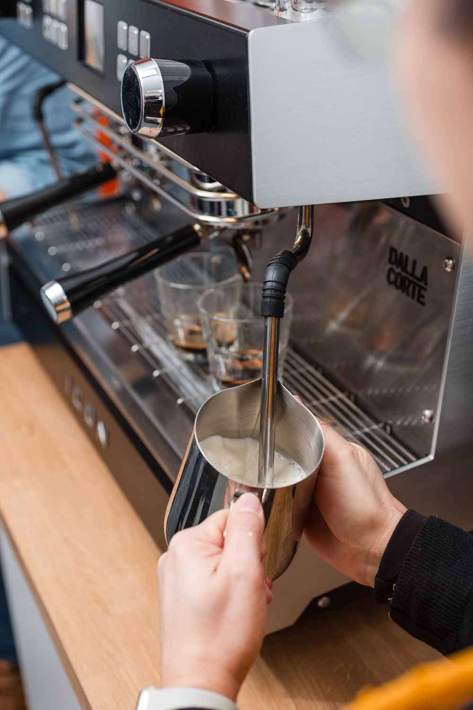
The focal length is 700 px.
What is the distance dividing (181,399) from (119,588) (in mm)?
200

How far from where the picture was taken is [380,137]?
41cm

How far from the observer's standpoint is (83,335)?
0.86 metres

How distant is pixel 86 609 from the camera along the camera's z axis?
68 cm

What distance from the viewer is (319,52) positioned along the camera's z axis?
388 mm

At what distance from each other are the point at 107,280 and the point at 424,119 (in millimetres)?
379

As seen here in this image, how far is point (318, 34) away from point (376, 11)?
0.03m

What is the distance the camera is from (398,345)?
25.0 inches

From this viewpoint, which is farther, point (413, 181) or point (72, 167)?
point (72, 167)

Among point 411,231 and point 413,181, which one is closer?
point 413,181

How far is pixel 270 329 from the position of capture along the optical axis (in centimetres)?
41

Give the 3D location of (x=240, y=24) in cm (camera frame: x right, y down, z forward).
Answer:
(0, -19, 40)

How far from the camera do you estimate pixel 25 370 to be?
1.04 meters

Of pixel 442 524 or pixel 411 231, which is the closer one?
pixel 442 524

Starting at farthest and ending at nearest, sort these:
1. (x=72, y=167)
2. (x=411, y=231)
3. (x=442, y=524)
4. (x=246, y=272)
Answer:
(x=72, y=167) → (x=246, y=272) → (x=411, y=231) → (x=442, y=524)

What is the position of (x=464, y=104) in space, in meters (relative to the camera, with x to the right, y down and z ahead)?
(0.10, -0.11, 0.31)

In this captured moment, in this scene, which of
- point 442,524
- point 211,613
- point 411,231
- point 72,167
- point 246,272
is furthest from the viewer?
point 72,167

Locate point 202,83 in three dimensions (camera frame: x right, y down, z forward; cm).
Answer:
(-2, -17, 43)

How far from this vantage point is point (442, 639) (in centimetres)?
48

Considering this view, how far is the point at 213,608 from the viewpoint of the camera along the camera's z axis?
1.23 ft

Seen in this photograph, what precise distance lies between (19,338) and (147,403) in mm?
1017

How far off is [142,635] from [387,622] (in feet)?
0.77

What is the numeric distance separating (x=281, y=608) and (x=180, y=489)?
216mm
